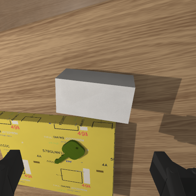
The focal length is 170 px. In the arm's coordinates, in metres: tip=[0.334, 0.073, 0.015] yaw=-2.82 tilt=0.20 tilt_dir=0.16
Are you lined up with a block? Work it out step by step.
Block: at (95, 94)
Going straight down, the gripper lands at: (100, 107)
Offset right in the picture ≈ -0.001 m
Offset up in the picture ≈ 0.035 m
Picture right, in the arm's axes = (cos(yaw), sin(yaw)) = (cos(-2.82), sin(-2.82)) = (-0.949, -0.316)
Picture up, in the arm's axes = (-sin(yaw), cos(yaw)) = (0.316, -0.949)
Move = offset right · picture right + offset up · picture up = -0.001 · (-0.949, -0.316) + 0.035 · (0.316, -0.949) = (0.012, -0.033) m
Goal = tip + move = (0.334, 0.073) + (0.012, -0.033) = (0.346, 0.040) m
Distance to move = √(0.012² + (-0.033)²) = 0.035 m
Lined up (within 0.02 m)? 0.035 ≥ 0.02, so no
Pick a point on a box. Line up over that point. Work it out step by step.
Box: at (47, 146)
Going straight down, the gripper lands at: (100, 107)
Offset right in the picture ≈ -0.071 m
Offset up in the picture ≈ -0.061 m
Picture right, in the arm's axes = (cos(yaw), sin(yaw)) = (cos(-2.82), sin(-2.82)) = (-0.949, -0.316)
Picture up, in the arm's axes = (-sin(yaw), cos(yaw)) = (0.316, -0.949)
Move = offset right · picture right + offset up · picture up = -0.071 · (-0.949, -0.316) + (-0.061) · (0.316, -0.949) = (0.048, 0.080) m
Goal = tip + move = (0.334, 0.073) + (0.048, 0.080) = (0.382, 0.153) m
Distance to move = √(0.048² + 0.080²) = 0.093 m
Lined up already (within 0.02 m)? 0.093 ≥ 0.02, so no
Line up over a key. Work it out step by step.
Key: at (71, 151)
Going straight down, the gripper lands at: (100, 107)
Offset right in the picture ≈ -0.034 m
Offset up in the picture ≈ -0.059 m
Picture right, in the arm's axes = (cos(yaw), sin(yaw)) = (cos(-2.82), sin(-2.82)) = (-0.949, -0.316)
Picture up, in the arm's axes = (-sin(yaw), cos(yaw)) = (0.316, -0.949)
Move = offset right · picture right + offset up · picture up = -0.034 · (-0.949, -0.316) + (-0.059) · (0.316, -0.949) = (0.014, 0.067) m
Goal = tip + move = (0.334, 0.073) + (0.014, 0.067) = (0.348, 0.140) m
Distance to move = √(0.014² + 0.067²) = 0.068 m
Lined up already (within 0.02 m)? 0.068 ≥ 0.02, so no
